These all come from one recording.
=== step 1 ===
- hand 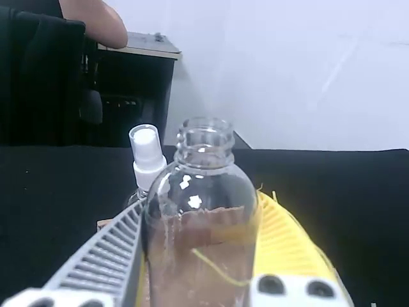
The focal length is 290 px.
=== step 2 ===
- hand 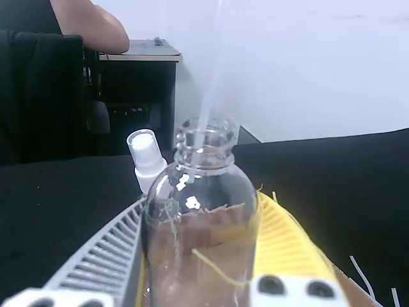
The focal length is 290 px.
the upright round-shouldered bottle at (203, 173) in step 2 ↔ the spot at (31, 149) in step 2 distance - 540 millimetres
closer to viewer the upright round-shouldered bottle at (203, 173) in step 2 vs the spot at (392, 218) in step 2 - the upright round-shouldered bottle at (203, 173) in step 2
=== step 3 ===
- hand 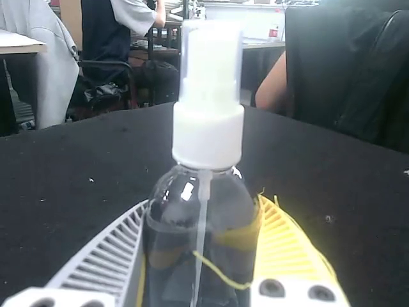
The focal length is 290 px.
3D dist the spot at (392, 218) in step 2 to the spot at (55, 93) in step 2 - 571 millimetres
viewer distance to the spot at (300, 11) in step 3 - 572 millimetres
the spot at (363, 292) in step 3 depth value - 181 millimetres
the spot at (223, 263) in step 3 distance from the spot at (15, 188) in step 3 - 229 millimetres
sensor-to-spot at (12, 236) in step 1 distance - 287 millimetres
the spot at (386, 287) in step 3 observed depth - 185 millimetres
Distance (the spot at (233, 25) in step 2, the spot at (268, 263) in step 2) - 1469 millimetres
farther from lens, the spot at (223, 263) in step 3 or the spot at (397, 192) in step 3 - the spot at (397, 192) in step 3
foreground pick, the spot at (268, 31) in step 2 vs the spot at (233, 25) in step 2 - the spot at (268, 31) in step 2
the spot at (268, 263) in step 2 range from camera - 91 millimetres
